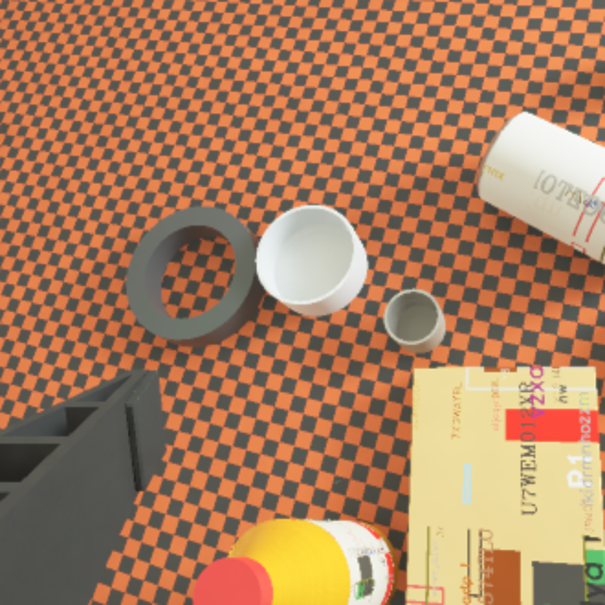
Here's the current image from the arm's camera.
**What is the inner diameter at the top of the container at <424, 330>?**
~3.5 cm

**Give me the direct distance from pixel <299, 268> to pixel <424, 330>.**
~10.9 cm

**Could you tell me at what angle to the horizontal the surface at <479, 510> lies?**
~0°

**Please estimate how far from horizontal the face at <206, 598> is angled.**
~0°

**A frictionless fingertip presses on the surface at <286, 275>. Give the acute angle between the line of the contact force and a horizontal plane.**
~90°

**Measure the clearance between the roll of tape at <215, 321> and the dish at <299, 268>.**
~0.5 cm

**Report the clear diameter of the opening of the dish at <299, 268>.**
~7.2 cm

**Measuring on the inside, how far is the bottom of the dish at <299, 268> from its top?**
~2.7 cm

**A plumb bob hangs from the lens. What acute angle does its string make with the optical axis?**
~27°

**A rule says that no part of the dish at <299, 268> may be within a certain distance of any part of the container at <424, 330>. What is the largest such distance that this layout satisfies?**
~3.5 cm

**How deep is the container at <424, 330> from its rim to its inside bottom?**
~2.8 cm

